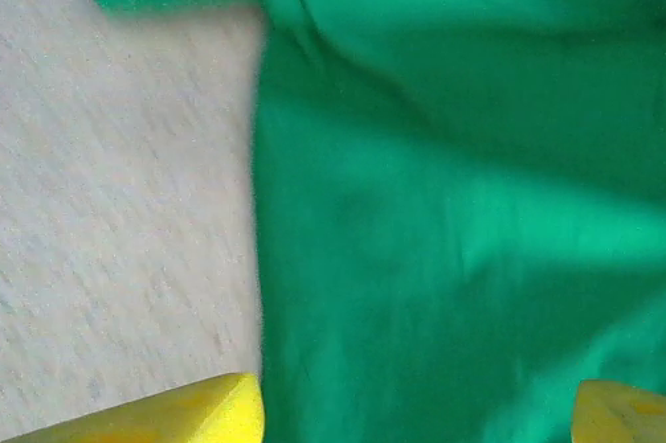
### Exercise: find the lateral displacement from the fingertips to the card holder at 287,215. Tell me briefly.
I can't tell, because I don't see any card holder.

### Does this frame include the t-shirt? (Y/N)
Y

